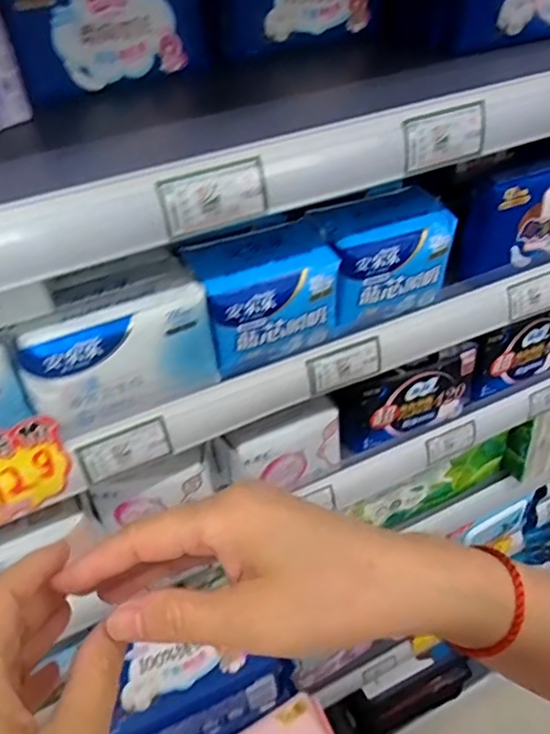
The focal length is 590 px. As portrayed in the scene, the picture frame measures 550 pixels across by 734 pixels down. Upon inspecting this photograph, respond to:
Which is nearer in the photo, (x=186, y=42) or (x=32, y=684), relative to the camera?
(x=32, y=684)

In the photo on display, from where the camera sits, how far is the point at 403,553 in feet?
0.77

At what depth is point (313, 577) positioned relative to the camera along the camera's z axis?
0.22 m

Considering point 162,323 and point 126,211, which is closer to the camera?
point 126,211

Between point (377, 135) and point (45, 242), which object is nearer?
point (45, 242)

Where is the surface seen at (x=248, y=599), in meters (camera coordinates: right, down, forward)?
(-0.010, 0.087, 0.223)

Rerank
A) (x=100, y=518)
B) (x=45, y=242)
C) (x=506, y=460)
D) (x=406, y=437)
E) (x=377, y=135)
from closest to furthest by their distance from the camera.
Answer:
(x=45, y=242) < (x=377, y=135) < (x=100, y=518) < (x=406, y=437) < (x=506, y=460)

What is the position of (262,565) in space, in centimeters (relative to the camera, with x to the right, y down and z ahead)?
(-0.5, 7.5, 22.4)

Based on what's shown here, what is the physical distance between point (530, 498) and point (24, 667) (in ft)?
2.76

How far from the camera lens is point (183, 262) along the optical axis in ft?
1.39

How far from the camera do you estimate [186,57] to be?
17.95 inches

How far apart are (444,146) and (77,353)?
27.6 cm

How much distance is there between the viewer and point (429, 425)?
636 mm

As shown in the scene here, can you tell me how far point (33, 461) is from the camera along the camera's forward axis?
0.41 meters

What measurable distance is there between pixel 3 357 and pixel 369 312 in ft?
0.89

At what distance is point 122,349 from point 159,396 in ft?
0.18

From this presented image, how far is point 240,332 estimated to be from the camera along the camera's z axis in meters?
0.42

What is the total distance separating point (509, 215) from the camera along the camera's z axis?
0.48 m

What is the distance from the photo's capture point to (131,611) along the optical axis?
0.764 feet

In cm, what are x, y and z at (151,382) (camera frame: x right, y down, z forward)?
(-8.7, 1.1, 41.5)

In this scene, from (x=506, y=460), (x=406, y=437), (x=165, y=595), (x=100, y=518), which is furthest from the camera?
(x=506, y=460)

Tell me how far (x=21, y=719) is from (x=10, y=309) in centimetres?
24.0

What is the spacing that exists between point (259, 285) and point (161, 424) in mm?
128
